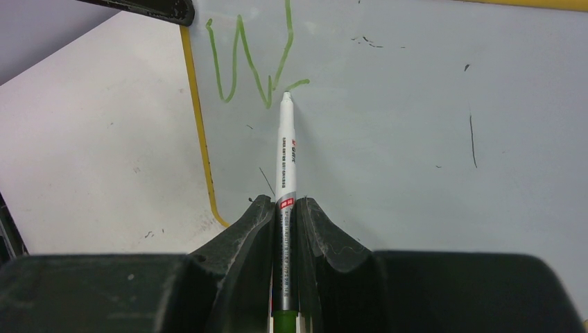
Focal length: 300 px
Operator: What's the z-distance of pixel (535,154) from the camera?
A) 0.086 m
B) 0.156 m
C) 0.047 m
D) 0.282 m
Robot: B
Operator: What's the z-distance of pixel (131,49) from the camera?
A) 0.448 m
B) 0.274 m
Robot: A
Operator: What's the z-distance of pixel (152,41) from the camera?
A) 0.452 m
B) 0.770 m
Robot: A
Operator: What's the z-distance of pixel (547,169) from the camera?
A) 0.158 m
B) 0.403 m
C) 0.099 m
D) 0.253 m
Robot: A
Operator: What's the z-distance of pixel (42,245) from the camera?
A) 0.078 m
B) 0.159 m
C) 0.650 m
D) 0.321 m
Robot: D
